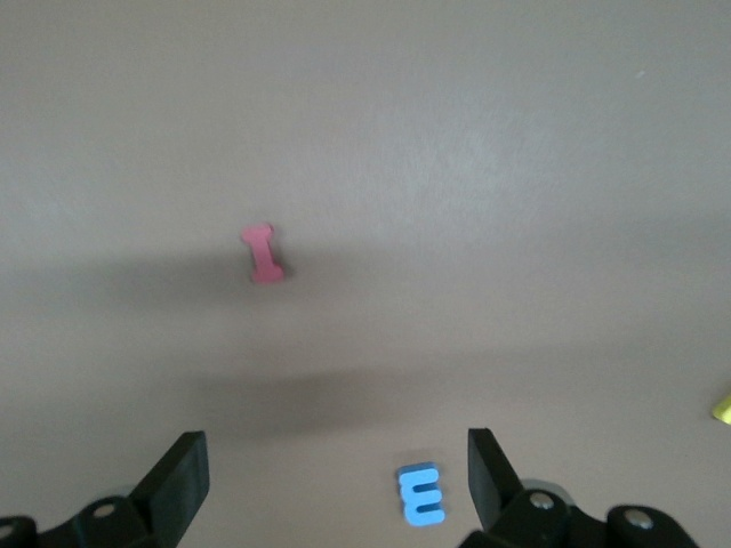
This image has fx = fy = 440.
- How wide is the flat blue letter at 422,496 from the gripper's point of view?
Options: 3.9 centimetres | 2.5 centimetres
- 2.5 centimetres
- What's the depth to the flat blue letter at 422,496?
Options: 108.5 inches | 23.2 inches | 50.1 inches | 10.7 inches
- 10.7 inches
